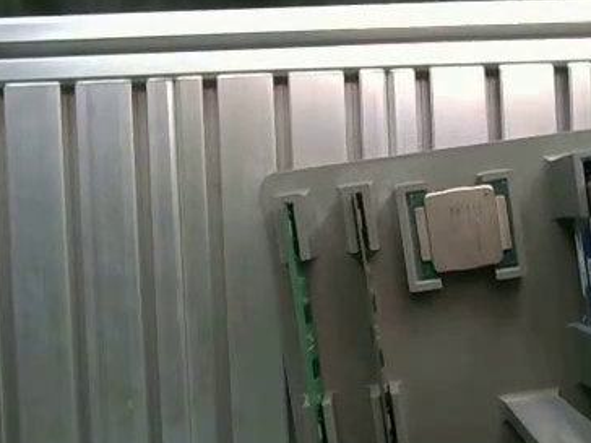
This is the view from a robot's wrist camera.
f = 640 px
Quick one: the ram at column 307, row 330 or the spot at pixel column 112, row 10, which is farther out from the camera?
The spot at pixel column 112, row 10 is deeper.
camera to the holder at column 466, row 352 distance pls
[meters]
About 0.345 m from the camera.
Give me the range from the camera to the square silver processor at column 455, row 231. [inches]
Looks like 13.1 in.
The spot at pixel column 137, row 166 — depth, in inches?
About 14.7 in.
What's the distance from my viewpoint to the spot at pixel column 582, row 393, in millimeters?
Roughly 339 mm.
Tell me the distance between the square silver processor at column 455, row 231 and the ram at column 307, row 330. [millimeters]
94 mm or so.
